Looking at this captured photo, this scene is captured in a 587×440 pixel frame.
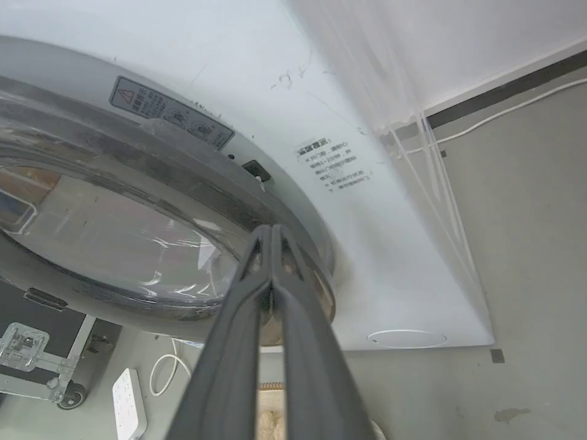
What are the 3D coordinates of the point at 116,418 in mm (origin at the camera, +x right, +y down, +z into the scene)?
(-559, 633, 889)

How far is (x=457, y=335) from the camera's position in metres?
0.430

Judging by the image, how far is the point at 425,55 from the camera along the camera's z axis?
651 mm

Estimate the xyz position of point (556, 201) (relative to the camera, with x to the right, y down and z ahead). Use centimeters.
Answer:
(46.5, -3.3, 56.1)

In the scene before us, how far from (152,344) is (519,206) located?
111.2 centimetres

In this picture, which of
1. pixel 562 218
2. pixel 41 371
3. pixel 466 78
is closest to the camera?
pixel 562 218

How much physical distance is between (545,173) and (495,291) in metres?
0.253

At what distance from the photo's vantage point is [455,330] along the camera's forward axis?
0.410 metres

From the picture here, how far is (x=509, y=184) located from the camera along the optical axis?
62.6cm

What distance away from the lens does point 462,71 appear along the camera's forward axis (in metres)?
0.672

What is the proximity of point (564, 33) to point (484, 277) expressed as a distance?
49.2 centimetres

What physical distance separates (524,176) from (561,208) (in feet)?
0.313

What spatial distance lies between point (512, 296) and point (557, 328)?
7.2 cm

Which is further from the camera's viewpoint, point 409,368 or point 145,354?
point 145,354

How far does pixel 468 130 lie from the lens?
2.442 ft

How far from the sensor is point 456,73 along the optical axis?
2.217ft

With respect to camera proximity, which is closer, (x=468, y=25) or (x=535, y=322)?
(x=535, y=322)

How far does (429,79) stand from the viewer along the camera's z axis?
694mm

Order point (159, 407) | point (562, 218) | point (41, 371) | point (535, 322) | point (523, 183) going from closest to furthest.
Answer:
point (535, 322) → point (562, 218) → point (523, 183) → point (159, 407) → point (41, 371)

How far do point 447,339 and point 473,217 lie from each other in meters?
0.287

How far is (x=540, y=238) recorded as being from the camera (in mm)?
545

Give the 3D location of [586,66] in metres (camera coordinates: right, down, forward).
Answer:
(0.591, -0.308, 0.622)

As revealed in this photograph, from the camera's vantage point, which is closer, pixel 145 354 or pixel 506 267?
pixel 506 267
